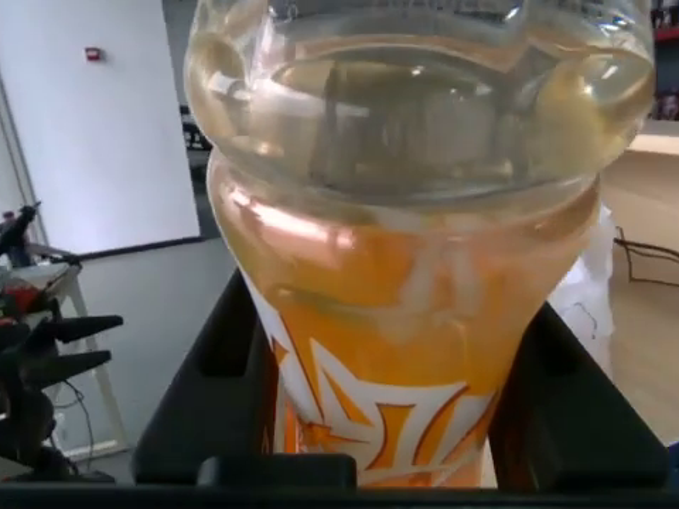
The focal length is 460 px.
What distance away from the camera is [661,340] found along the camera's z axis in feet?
1.44

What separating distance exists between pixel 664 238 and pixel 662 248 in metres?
0.01

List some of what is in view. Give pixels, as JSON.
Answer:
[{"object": "bottle", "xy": [413, 283]}]

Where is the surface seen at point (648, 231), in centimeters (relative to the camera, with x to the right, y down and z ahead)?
(42.7, -3.2, 64.3)

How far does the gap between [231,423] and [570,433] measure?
0.171ft

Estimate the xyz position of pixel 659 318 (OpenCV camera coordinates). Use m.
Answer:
(0.327, 0.066, 0.474)

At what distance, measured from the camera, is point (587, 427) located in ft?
0.24

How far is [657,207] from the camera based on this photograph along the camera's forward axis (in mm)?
628

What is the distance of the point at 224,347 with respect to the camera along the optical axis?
8.9 centimetres

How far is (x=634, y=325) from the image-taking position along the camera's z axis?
0.47 meters

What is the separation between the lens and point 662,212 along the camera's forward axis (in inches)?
24.47

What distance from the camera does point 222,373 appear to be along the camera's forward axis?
0.278 feet

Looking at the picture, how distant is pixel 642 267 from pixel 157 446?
65.9 centimetres

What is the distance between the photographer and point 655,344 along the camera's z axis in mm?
435

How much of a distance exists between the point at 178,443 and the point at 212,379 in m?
0.01
